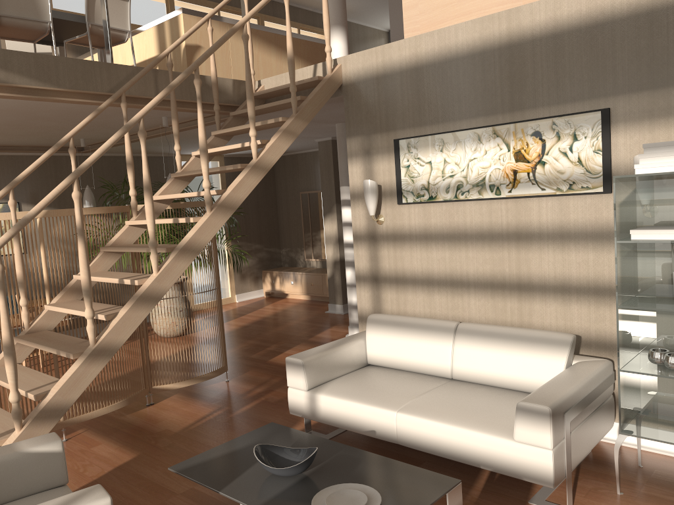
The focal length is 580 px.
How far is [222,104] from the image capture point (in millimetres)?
5103

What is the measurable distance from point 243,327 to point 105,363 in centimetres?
439

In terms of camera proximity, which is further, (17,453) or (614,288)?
(614,288)

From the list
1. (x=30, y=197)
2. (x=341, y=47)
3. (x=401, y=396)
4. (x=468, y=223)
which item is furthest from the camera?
(x=30, y=197)

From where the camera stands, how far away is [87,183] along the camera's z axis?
25.4ft

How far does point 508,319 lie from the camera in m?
3.94

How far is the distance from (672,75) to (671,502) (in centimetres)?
220

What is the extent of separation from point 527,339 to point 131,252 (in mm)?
3064

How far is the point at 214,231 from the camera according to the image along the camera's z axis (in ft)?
12.3

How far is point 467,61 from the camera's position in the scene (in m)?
3.92

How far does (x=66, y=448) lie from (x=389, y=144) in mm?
3161

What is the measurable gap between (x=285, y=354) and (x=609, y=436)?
3.35 m

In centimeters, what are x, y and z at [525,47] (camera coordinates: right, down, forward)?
(118, -129, 365)

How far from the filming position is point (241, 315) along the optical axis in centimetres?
838

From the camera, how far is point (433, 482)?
8.49 ft

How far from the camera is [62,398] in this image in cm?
305

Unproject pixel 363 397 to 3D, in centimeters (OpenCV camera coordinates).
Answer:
(16, 87, 349)

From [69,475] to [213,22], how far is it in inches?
184

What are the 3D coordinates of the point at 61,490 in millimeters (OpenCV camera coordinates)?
(-1216, 1053, 2576)

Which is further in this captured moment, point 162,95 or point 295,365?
point 295,365

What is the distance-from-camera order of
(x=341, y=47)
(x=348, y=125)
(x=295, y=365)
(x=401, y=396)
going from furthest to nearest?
(x=341, y=47) → (x=348, y=125) → (x=295, y=365) → (x=401, y=396)

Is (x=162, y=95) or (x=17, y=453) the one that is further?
(x=162, y=95)

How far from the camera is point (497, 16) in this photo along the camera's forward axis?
3747 millimetres
